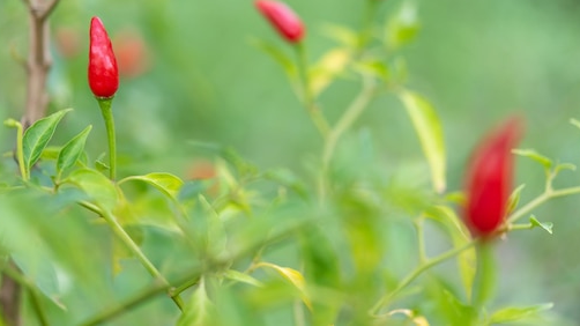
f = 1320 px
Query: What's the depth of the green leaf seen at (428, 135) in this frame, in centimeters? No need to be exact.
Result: ~47 cm.
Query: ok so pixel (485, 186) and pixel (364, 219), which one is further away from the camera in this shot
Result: Pixel (485, 186).
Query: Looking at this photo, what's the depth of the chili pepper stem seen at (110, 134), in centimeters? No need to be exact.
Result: ~35 cm.
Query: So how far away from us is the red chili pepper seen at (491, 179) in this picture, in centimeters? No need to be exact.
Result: ~32 cm.
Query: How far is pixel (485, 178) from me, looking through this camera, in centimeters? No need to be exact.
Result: ~33 cm.
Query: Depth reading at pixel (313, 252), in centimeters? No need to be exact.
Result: ~32 cm.
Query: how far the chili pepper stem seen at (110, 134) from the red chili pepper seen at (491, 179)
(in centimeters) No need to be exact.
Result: ~10 cm.
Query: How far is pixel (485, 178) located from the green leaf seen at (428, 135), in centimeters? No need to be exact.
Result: ~15 cm.
